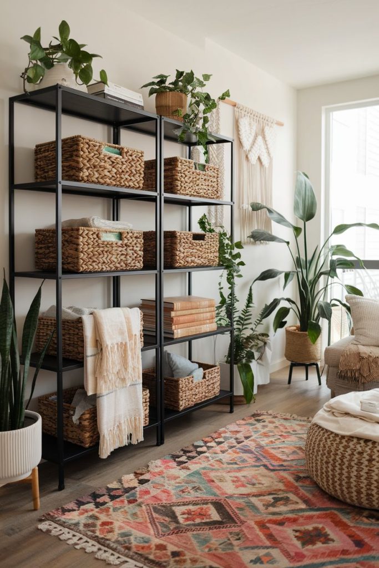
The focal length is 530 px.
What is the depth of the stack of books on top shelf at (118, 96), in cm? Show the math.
Edges: (87, 86), (143, 103)
True size: about 29.8 cm
Size in pixels = sqrt((143 - 87)^2 + (103 - 86)^2) = 59 px
Distance from the camera = focal length * true size / size in pixels = 530 * 29.8 / 59 = 267.7 cm
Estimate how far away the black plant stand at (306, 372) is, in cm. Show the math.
Edges: (288, 374), (320, 374)
True size: about 26.7 cm
Size in pixels = 320 - 288 = 32 px
Distance from the camera = focal length * true size / size in pixels = 530 * 26.7 / 32 = 442.2 cm
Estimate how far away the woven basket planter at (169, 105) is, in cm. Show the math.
Edges: (155, 105), (187, 105)
True size: about 18.7 cm
Size in pixels = 187 - 155 = 32 px
Distance from the camera = focal length * true size / size in pixels = 530 * 18.7 / 32 = 309.7 cm
